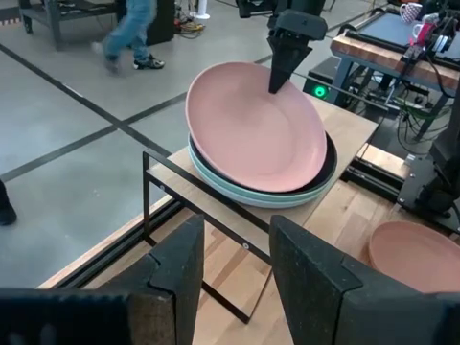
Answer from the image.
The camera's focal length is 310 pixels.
Prompt: How far laterally do the gripper fingers have to travel to be aligned with the black plate near (327, 172)?
Response: right 134 mm

Prompt: How far does the hand need to go straight ahead to be even with the black plate near (327, 172)?
Response: 275 mm

